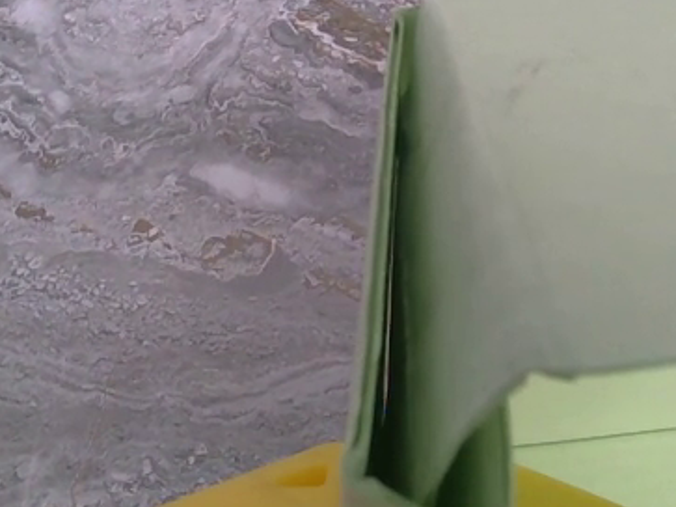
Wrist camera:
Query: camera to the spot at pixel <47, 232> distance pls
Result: 22.4 centimeters.
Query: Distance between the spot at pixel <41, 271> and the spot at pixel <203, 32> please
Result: 10.9 centimeters.
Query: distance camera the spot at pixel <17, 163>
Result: 23.6 centimeters.
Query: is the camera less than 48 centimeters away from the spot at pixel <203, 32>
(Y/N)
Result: Y.
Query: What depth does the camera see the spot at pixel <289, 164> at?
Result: 24.3 centimeters.
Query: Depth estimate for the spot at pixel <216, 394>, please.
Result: 20.2 centimeters.
